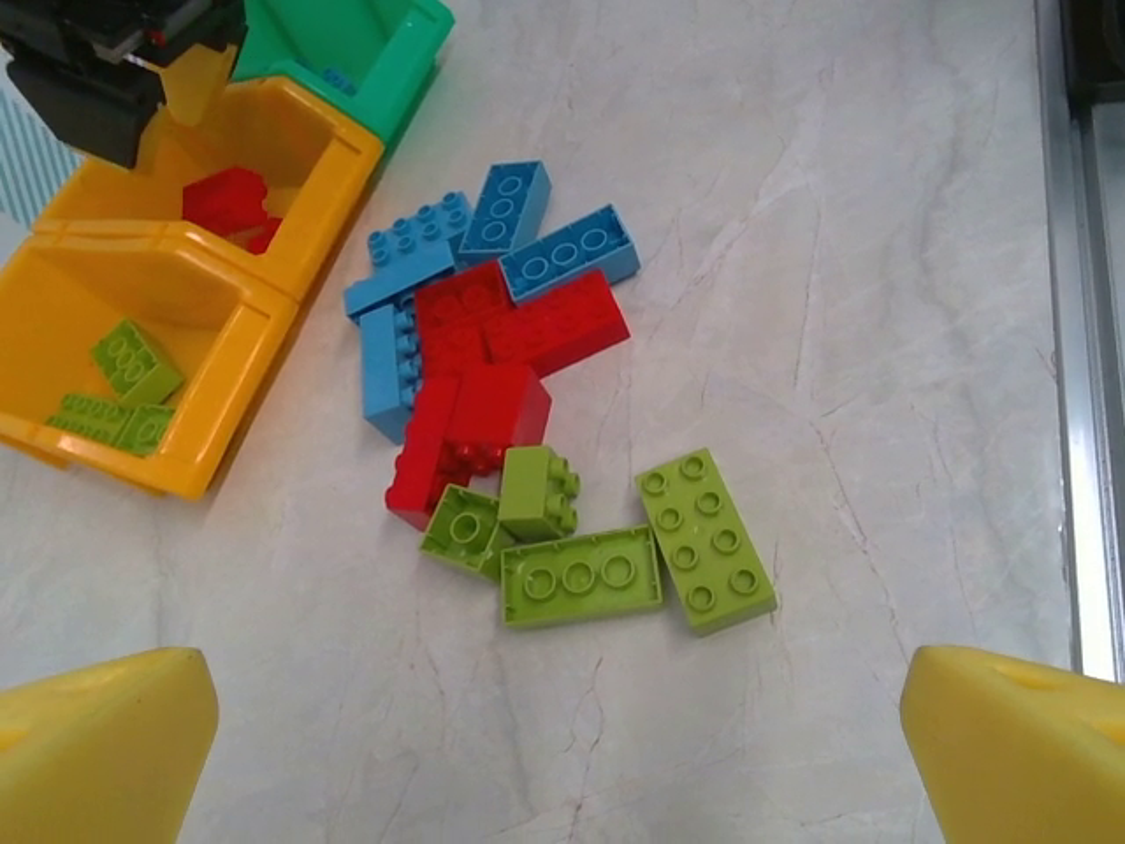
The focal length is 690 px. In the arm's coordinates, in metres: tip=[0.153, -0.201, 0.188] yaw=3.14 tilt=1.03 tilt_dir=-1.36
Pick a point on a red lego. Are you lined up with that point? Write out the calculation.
Red lego: pixel (565, 326)
Spot straight below the gripper: (724, 772)
Offset right in the image ≈ -0.045 m
Offset up in the image ≈ 0.187 m
Image right, in the arm's axes = (cos(yaw), sin(yaw)) = (cos(3.14), sin(3.14)) = (-1.000, 0.002)
Image up, in the arm's axes = (-sin(yaw), cos(yaw)) = (-0.002, -1.000)
Move = offset right · image right + offset up · image up = -0.045 · (-1.000, 0.002) + 0.187 · (-0.002, -1.000) = (0.045, -0.187) m
Target = tip + move = (0.153, -0.201) + (0.045, -0.187) = (0.198, -0.388) m
Length of the move = √(0.045² + (-0.187)²) = 0.192 m
Lined up (within 0.02 m)? 0.192 ≥ 0.02, so no
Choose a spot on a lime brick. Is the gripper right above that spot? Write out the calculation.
Lime brick: pixel (709, 552)
Spot straight below the gripper: (724, 772)
Offset right in the image ≈ 0.007 m (measured parallel to the ground, though from here the point appears left of the landing spot)
Offset up in the image ≈ 0.071 m
Image right, in the arm's axes = (cos(yaw), sin(yaw)) = (cos(3.14), sin(3.14)) = (-1.000, 0.002)
Image up, in the arm's axes = (-sin(yaw), cos(yaw)) = (-0.002, -1.000)
Move = offset right · image right + offset up · image up = 0.007 · (-1.000, 0.002) + 0.071 · (-0.002, -1.000) = (-0.007, -0.071) m
Target = tip + move = (0.153, -0.201) + (-0.007, -0.071) = (0.146, -0.272) m
Length of the move = √((-0.007)² + (-0.071)²) = 0.071 m
Lined up (within 0.02 m)? 0.071 ≥ 0.02, so no
